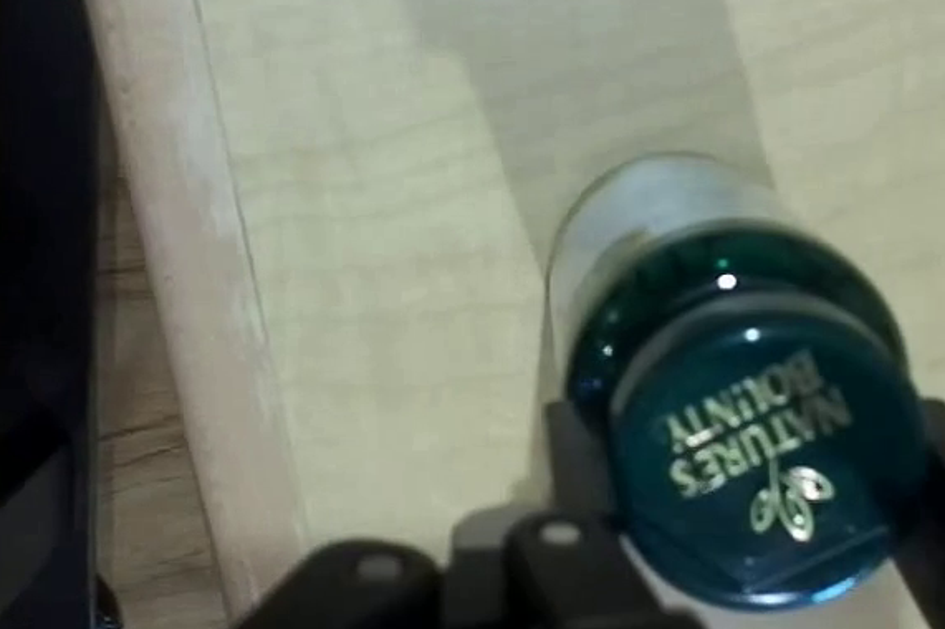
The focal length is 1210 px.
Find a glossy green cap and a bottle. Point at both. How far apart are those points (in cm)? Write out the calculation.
Glossy green cap: at (767, 422), depth ≈ 14.9 cm
Bottle: at (722, 331), depth ≈ 14.9 cm
Difference across the image ≈ 1.3 cm
Depth difference = 14.9 − 14.9 = 0.0 cm
Distance = √(difference across the image² + depth difference²) = √(1.3² + 0.0²) = 1.3 cm
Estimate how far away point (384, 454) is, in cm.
25.8
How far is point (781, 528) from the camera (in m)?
0.152
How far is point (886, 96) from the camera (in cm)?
24.6
